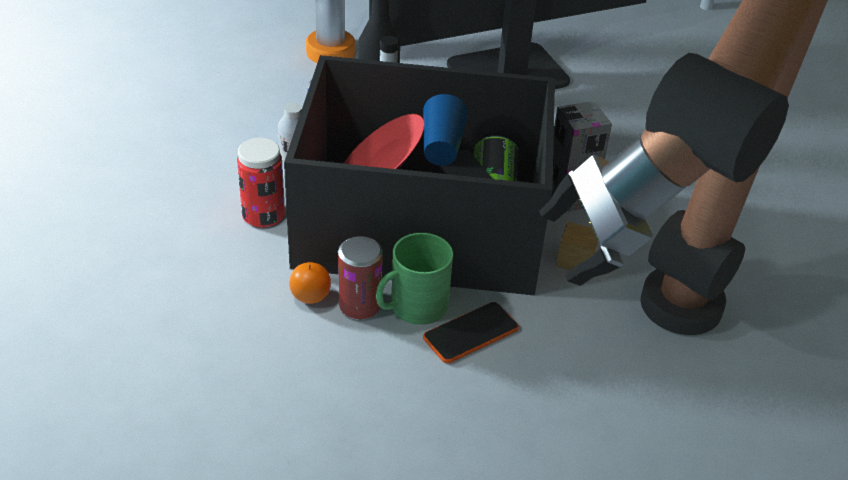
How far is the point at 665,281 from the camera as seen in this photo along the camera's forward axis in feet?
5.429

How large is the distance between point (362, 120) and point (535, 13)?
47.3cm

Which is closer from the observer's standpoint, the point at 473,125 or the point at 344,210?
the point at 344,210

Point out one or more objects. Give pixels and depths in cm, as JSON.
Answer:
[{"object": "can", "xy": [359, 277], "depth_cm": 157.8}, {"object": "phone", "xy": [470, 332], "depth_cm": 162.4}]

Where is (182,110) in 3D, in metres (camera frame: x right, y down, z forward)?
(-0.464, -0.249, 2.032)

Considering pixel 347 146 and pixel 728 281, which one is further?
pixel 347 146

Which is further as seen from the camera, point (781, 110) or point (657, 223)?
point (657, 223)

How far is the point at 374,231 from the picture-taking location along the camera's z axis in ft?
5.400

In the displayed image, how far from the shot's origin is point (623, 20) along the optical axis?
236.4cm

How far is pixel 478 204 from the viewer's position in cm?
158.8

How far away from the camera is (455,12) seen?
6.646 feet

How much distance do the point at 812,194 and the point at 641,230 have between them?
36.19 inches

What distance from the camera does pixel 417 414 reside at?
4.959 ft

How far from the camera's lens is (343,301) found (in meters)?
1.627

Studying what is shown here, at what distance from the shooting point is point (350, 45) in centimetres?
216.9

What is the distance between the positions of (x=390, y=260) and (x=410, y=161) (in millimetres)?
289

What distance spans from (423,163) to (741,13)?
2.735 ft

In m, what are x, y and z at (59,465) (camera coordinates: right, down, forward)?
(-0.489, 0.303, 1.419)
